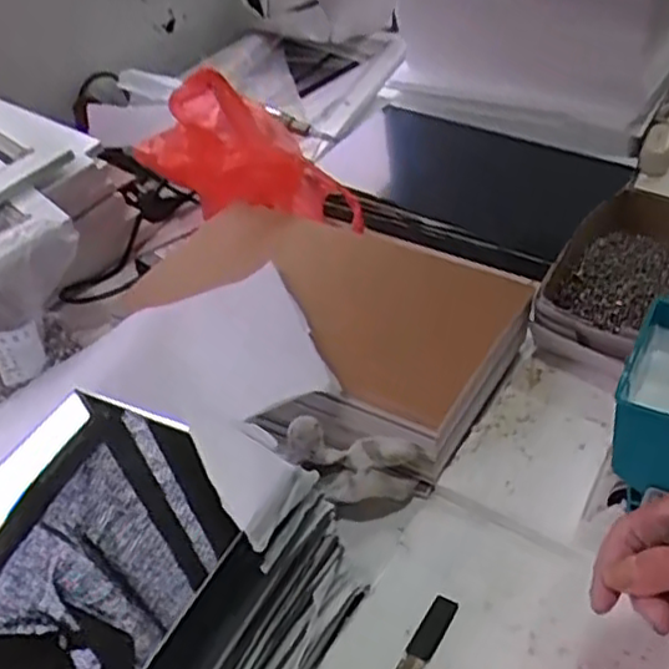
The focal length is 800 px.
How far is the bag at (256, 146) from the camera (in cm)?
94.4
